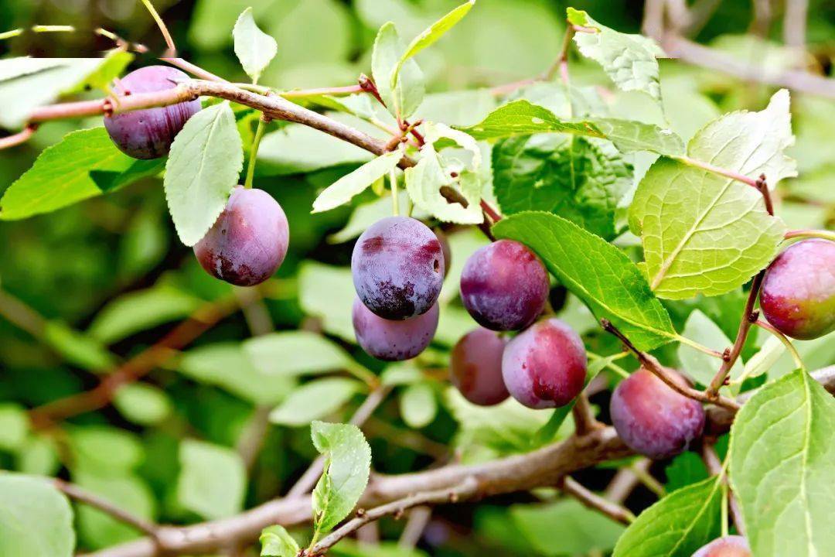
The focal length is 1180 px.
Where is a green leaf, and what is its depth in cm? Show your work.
Pixel: (715, 206)
Opposite edges: (661, 295), (782, 90)
Size in pixels = sqrt((782 - 661)**2 + (295 - 90)**2) = 238 px
Physical size ~ 7.2 cm
Depth = focal length * physical size / size in pixels = 1180 * 7.2 / 238 = 35.7 cm
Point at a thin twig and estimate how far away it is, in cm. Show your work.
Pixel: (667, 372)
Opposite edges: (601, 324), (737, 409)
Size in pixels = sqrt((737 - 601)**2 + (409 - 324)**2) = 160 px
Physical size ~ 5.2 cm
Depth = focal length * physical size / size in pixels = 1180 * 5.2 / 160 = 38.4 cm
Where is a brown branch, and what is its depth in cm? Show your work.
Pixel: (747, 312)
Opposite edges: (717, 397), (765, 176)
Size in pixels = sqrt((765 - 717)**2 + (397 - 176)**2) = 226 px
Physical size ~ 6.9 cm
Depth = focal length * physical size / size in pixels = 1180 * 6.9 / 226 = 36.0 cm
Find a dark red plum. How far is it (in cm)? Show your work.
Pixel: (397, 268)
Opposite edges: (396, 216), (400, 318)
Size in pixels = sqrt((400 - 396)**2 + (318 - 216)**2) = 102 px
Physical size ~ 3.2 cm
Depth = focal length * physical size / size in pixels = 1180 * 3.2 / 102 = 37.0 cm
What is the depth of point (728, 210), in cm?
35.4
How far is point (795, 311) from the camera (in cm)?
33.9
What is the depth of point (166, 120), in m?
0.361
